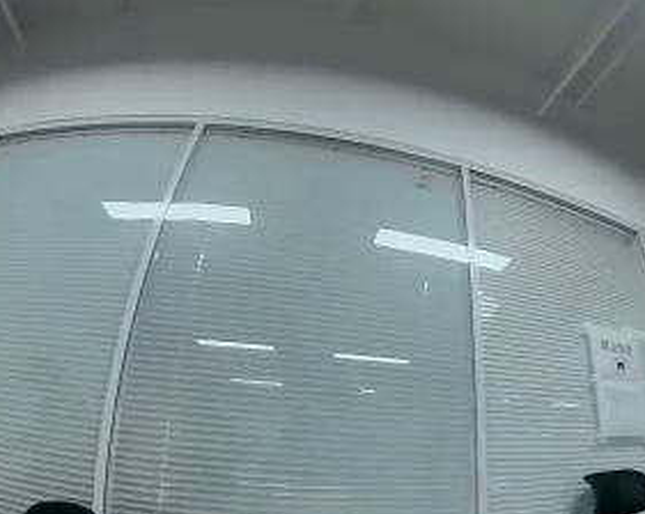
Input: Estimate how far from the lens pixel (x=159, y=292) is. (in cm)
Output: Pixel (x=159, y=292) sits about 109.7 centimeters away.
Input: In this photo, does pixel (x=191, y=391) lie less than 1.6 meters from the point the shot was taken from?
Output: Yes
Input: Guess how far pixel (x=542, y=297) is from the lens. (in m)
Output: Maybe 1.203 meters.
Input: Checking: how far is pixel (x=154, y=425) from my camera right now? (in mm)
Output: Its depth is about 874 millimeters.
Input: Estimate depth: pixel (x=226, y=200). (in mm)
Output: About 1308 millimeters from the camera.
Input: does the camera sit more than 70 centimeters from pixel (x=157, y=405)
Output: Yes
